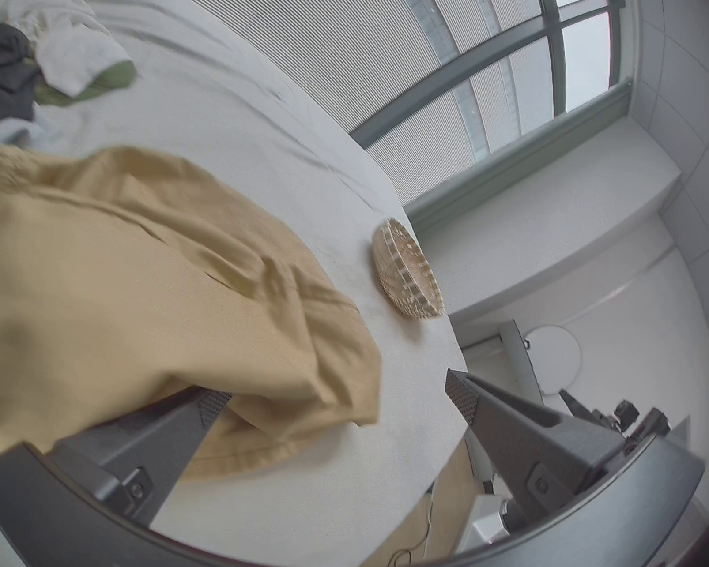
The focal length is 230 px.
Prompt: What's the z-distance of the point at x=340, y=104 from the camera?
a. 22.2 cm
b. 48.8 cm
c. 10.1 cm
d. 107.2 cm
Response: d

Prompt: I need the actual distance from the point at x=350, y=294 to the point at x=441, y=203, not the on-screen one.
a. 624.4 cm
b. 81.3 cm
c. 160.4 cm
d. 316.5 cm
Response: c

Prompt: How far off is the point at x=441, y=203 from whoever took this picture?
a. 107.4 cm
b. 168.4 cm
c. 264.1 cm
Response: b

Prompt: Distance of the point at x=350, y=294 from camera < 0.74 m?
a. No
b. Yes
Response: b

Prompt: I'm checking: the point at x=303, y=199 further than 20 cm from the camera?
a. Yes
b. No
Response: a

